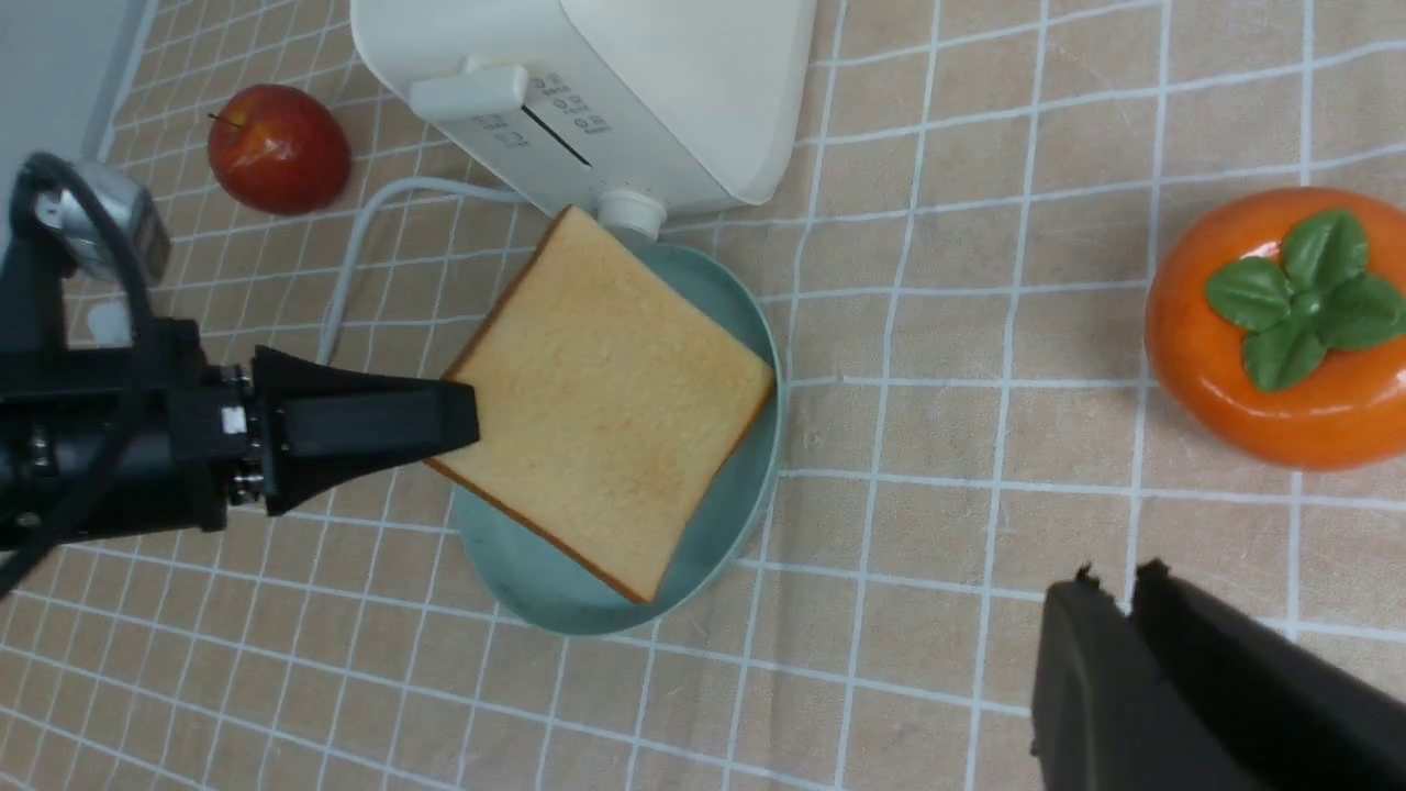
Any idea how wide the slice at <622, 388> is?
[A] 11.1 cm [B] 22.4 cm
A
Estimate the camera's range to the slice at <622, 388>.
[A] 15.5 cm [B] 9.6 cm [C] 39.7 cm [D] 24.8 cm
C
